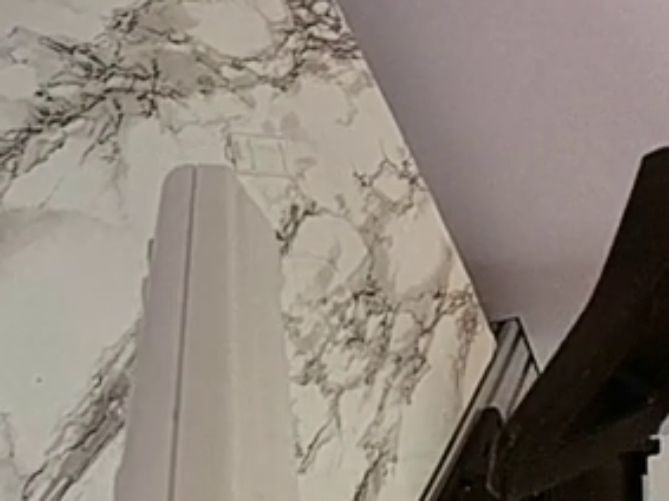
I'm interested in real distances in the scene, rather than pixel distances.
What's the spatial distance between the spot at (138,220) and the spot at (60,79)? approximately 8.0 centimetres
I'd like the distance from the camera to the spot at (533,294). approximately 72.2 centimetres
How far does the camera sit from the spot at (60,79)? approximately 36.5 centimetres
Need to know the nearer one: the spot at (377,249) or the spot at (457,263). the spot at (377,249)
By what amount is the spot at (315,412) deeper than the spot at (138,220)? approximately 7.7 centimetres
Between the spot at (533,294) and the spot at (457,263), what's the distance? approximately 10.3 centimetres
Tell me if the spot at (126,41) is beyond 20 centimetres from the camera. yes
